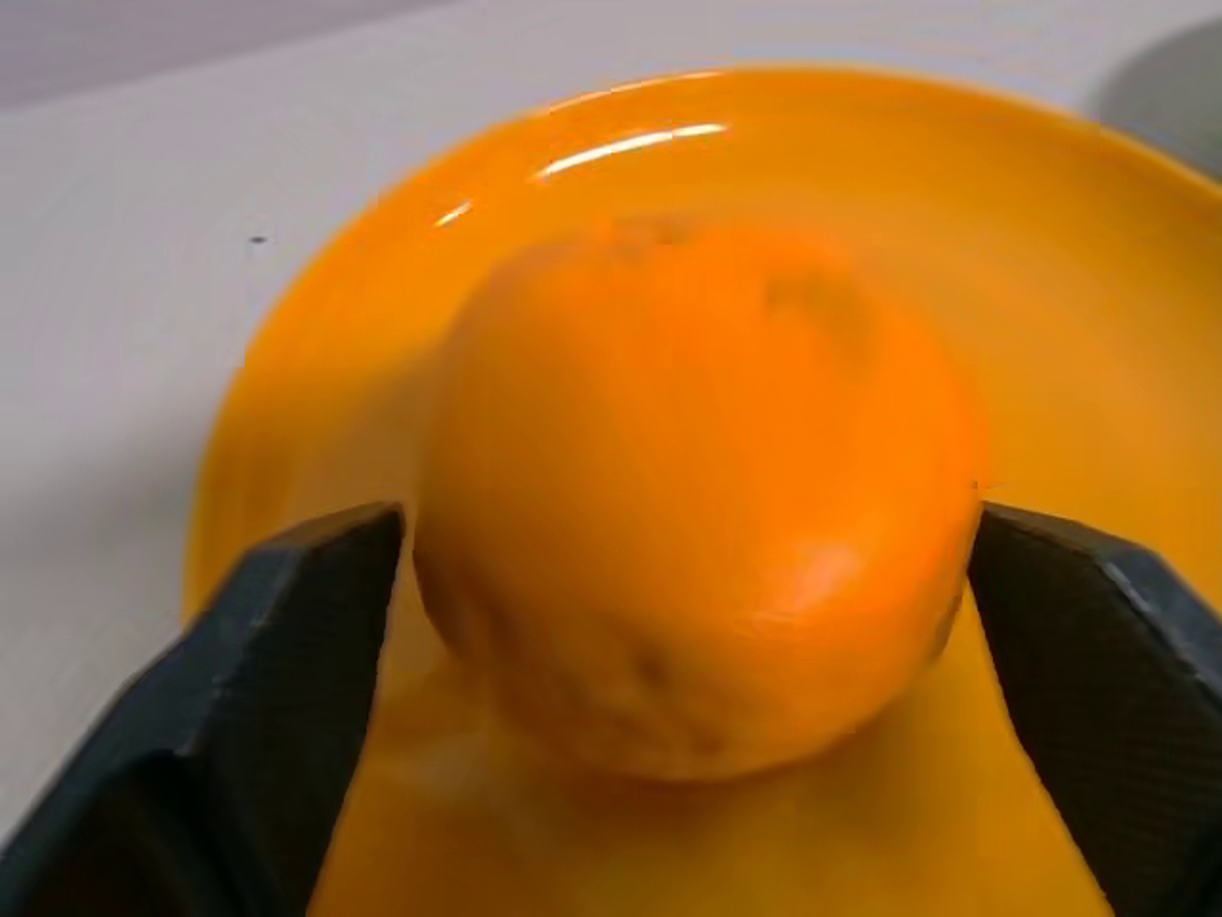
In reality, the orange fruit near (697, 497) is 6.4 centimetres wide.
Along the camera's viewing axis, the orange fruit near (697, 497) is 7.2 centimetres out.
